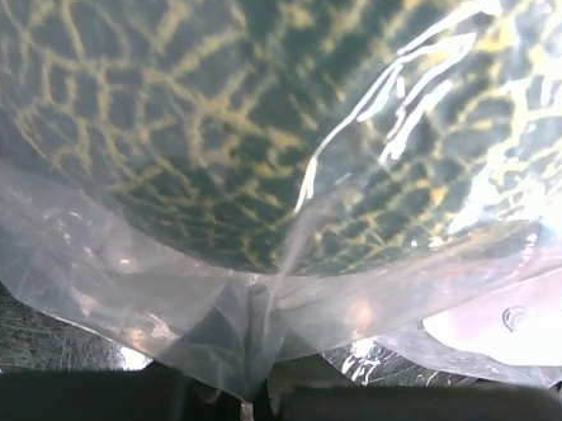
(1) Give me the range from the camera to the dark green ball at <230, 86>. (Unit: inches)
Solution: Close to 2.7 inches.
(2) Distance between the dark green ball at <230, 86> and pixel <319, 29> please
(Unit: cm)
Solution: I'd say 1.4 centimetres.
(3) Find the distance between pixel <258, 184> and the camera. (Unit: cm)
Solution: Around 7.7 centimetres.
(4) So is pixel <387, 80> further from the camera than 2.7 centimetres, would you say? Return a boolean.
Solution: True
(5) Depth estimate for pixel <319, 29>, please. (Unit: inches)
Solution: Depth: 2.5 inches.
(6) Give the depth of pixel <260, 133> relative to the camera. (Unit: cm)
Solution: 7.1 centimetres from the camera.
